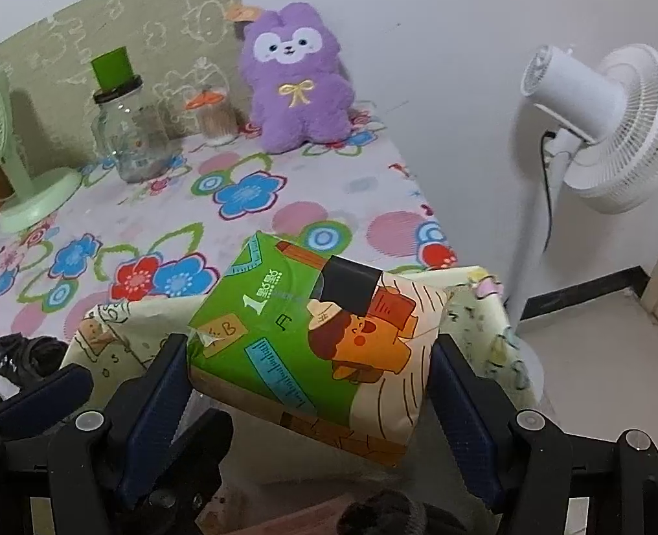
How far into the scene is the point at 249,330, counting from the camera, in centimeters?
approx. 11.0 cm

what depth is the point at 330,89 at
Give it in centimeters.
approx. 46.7 cm

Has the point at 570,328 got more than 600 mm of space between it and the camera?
yes

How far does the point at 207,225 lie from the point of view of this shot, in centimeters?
approx. 39.7 cm

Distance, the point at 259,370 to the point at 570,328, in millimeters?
approx. 1216 mm

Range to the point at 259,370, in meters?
approx. 0.102 m

